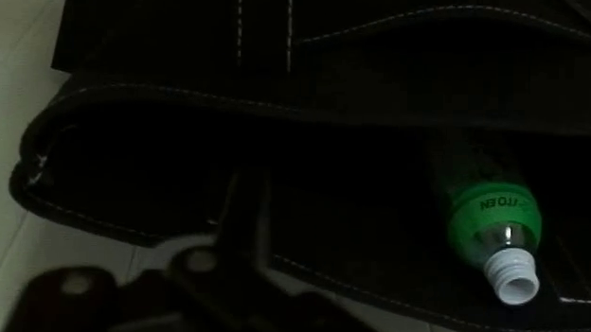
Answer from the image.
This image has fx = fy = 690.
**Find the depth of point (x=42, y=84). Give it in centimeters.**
Around 69.8cm

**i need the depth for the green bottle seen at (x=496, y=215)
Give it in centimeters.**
Around 44.9cm

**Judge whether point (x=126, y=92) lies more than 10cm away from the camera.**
Yes

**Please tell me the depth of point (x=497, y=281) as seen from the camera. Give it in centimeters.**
Around 42.5cm

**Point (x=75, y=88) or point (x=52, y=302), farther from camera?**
Point (x=75, y=88)

